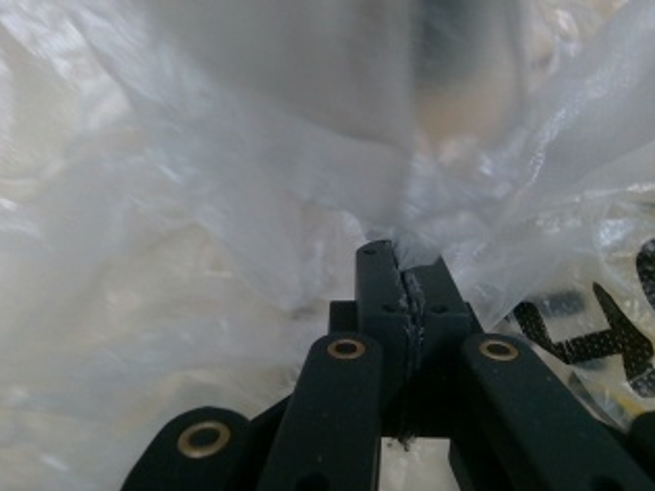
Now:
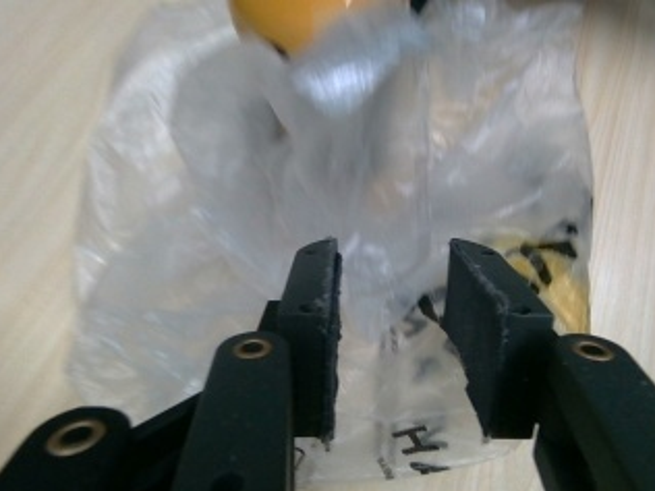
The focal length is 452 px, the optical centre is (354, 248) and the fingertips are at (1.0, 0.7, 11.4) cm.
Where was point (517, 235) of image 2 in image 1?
out of view
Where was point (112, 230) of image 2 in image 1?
[2, 179]
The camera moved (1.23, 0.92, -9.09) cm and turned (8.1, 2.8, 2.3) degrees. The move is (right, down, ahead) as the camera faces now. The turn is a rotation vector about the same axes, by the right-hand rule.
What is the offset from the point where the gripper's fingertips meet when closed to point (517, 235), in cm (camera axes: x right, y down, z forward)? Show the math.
Same point in image 1: out of view, so can't triangulate
Depth by eye ≈ 19.6 cm
Right of the camera = (x - centre x) · depth / focal length = (517 - 354) · 19.6 / 452 = 7.1 cm
Down from the camera = (y - centre y) · depth / focal length = (235 - 248) · 19.6 / 452 = -0.6 cm
Offset = (right, down, depth) - fingertips = (7.1, -0.6, 19.6) - (1.0, 0.7, 11.4) = (6.1, -1.3, 8.2) cm
Between the fingers? no
